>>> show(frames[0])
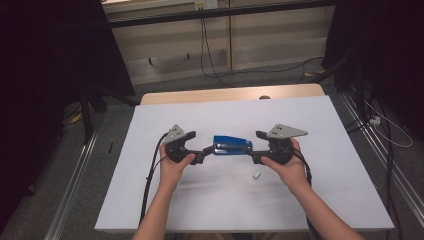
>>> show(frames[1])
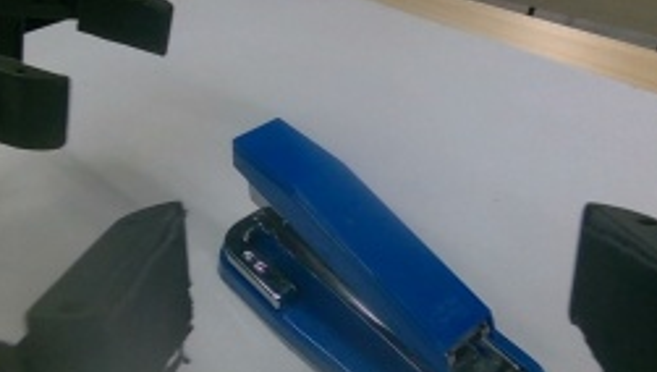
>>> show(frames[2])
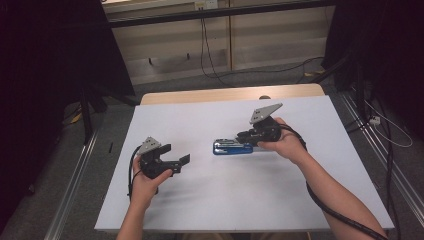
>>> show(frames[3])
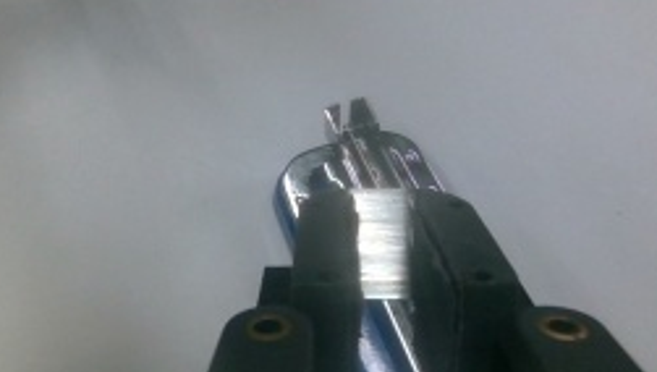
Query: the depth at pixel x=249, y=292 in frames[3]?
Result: About 19.4 cm
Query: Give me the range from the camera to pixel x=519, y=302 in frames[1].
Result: About 21.7 cm
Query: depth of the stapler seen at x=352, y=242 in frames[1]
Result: About 18.1 cm
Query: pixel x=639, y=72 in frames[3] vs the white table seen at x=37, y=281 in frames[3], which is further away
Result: Pixel x=639, y=72 in frames[3]
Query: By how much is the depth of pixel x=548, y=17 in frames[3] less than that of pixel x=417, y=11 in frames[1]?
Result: 21.4 cm
